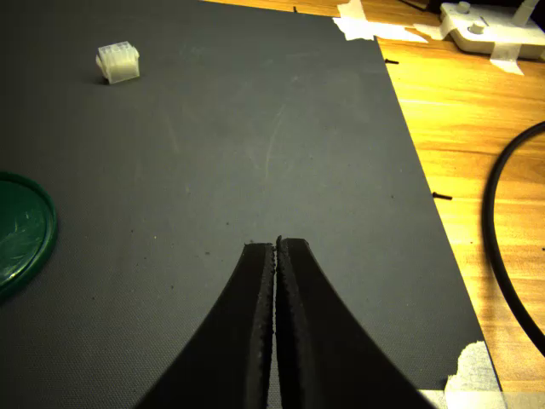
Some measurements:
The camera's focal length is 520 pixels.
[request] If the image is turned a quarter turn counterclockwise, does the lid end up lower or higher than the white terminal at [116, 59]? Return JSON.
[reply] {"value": "lower"}
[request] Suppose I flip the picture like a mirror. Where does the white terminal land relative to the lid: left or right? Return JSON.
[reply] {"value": "left"}
